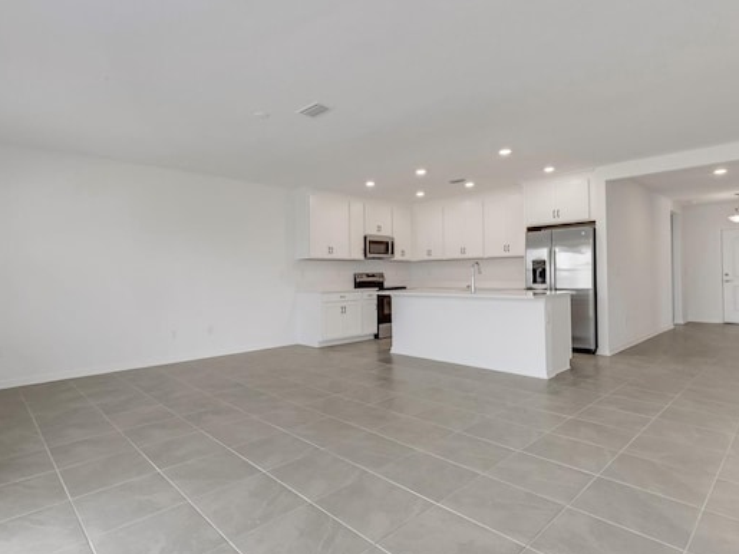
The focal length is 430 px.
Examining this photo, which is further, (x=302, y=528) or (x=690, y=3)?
(x=690, y=3)

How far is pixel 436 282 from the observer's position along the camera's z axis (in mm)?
8738

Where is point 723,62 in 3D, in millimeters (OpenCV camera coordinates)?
(2363, -1440, 3013)

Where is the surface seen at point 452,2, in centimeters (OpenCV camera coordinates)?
(42, -142, 222)

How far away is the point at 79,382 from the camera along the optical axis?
4423mm

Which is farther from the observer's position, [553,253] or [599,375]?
[553,253]

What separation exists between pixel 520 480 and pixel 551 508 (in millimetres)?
285

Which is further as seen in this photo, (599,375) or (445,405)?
(599,375)

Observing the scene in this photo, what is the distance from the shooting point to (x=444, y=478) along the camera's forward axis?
7.91 feet

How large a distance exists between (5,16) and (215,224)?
3.86 metres

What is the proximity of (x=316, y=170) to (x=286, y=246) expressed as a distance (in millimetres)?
1665

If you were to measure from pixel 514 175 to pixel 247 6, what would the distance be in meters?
4.82

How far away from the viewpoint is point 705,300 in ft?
31.0

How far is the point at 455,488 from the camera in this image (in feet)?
7.54

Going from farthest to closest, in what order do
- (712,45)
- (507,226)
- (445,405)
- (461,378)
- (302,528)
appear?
(507,226) > (461,378) > (445,405) > (712,45) > (302,528)

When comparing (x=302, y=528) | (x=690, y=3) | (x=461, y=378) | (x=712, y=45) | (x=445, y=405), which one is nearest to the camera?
(x=302, y=528)

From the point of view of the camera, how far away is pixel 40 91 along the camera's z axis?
3030 mm

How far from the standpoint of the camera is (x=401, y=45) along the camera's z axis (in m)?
2.60

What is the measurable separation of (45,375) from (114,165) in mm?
2512

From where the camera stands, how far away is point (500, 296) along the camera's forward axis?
490cm

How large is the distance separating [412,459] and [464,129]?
3.03 meters

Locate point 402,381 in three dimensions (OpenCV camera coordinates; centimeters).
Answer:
(33, 109, 453)

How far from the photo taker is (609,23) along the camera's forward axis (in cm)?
247
